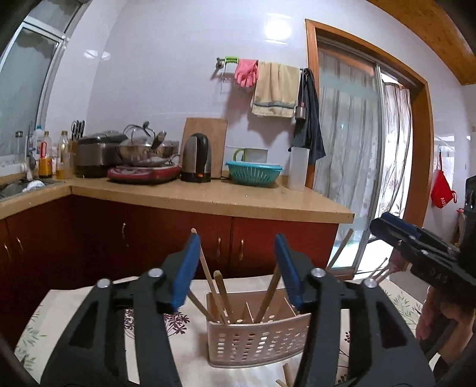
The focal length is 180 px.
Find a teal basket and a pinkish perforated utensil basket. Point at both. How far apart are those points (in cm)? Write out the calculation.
Teal basket: pixel (247, 174), depth ≈ 84.3 cm
Pinkish perforated utensil basket: pixel (245, 344), depth ≈ 18.6 cm
Difference across the image ≈ 29.3 cm
Depth difference = 84.3 − 18.6 = 65.7 cm
Total distance = √(difference across the image² + depth difference²) = √(29.3² + 65.7²) = 71.9 cm
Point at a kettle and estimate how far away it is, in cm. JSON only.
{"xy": [197, 149], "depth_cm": 79.3}
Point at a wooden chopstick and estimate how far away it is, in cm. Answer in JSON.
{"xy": [222, 317], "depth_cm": 18.7}
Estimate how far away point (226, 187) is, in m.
0.790
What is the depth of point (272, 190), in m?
0.815
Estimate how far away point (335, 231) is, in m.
0.566
